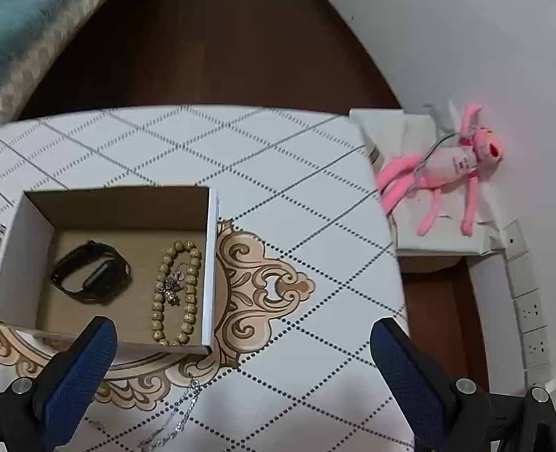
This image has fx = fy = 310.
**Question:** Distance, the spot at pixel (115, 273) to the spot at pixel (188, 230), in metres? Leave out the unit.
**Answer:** 0.078

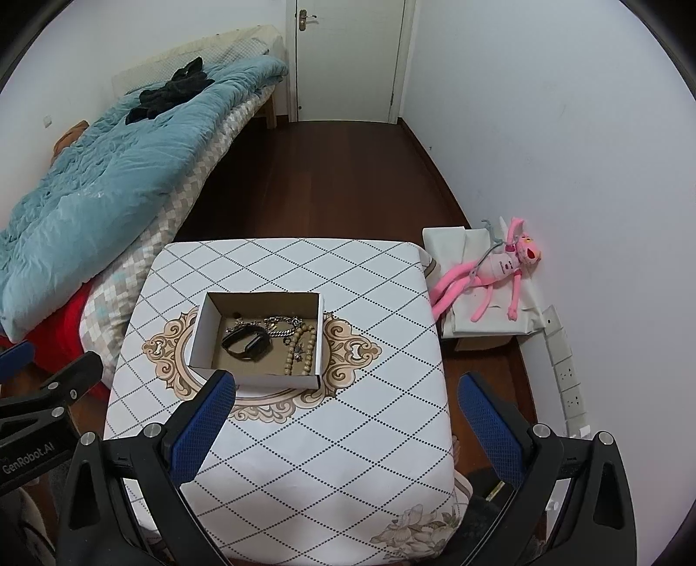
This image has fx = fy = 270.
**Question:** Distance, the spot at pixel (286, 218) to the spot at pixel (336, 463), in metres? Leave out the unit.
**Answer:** 1.082

